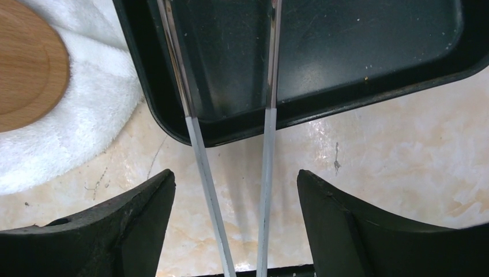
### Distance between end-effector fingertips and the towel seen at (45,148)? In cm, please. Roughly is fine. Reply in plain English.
The distance separating the towel seen at (45,148) from the fingertips is 14 cm.

